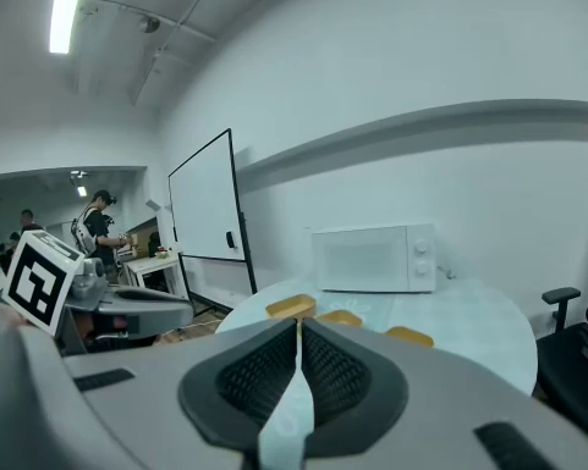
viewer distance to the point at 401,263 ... 58 centimeters
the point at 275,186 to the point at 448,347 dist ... 128 centimeters
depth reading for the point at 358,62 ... 70 centimeters
